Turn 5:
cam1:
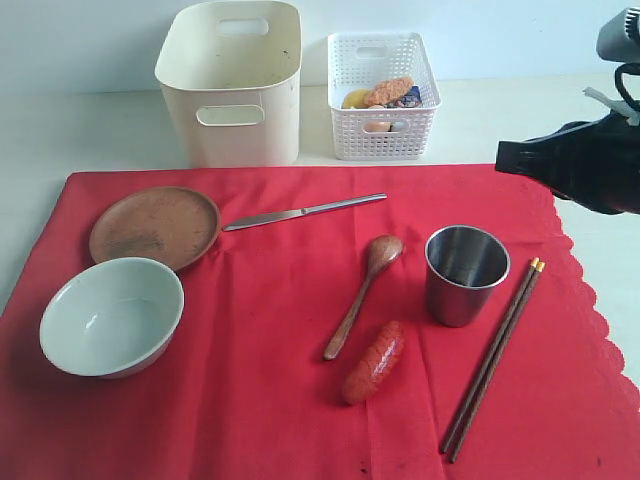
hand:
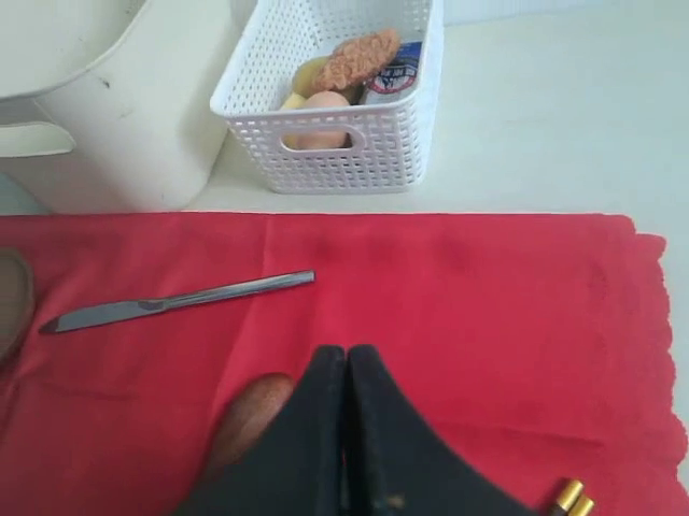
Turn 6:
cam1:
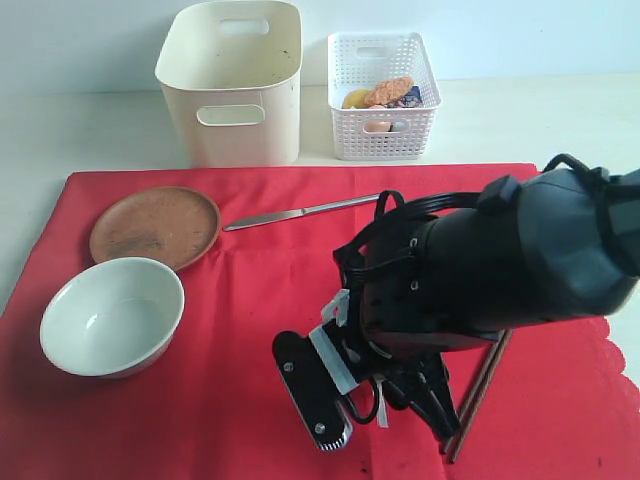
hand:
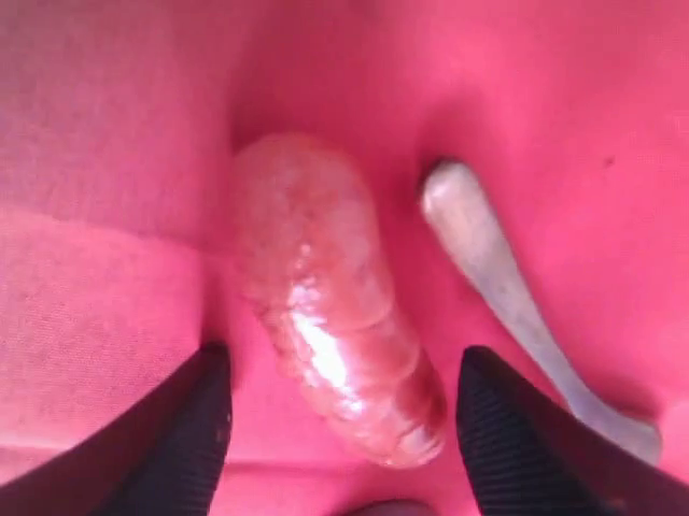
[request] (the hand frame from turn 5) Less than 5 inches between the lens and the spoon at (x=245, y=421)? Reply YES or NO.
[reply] NO
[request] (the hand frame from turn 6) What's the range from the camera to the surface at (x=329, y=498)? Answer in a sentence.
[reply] The surface at (x=329, y=498) lies at roughly 6.3 inches from the camera.
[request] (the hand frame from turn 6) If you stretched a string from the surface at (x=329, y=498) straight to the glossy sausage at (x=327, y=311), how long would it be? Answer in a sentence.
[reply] The direct distance between the surface at (x=329, y=498) and the glossy sausage at (x=327, y=311) works out to 3.7 inches.
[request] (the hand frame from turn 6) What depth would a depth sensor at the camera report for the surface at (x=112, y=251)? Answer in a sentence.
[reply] From where the picture was taken, the surface at (x=112, y=251) is about 3.9 inches away.
